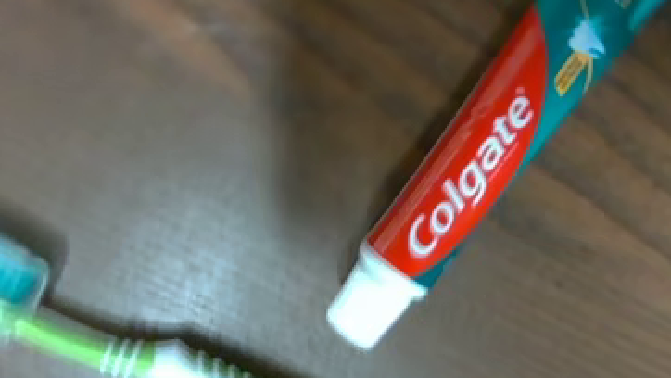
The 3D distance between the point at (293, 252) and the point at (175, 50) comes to 6.4 cm.
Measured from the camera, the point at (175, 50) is 16.7 cm away.
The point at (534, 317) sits 17.5 cm from the camera.
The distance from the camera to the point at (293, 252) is 17.5 cm.
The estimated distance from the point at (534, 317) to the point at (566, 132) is 5.5 cm.
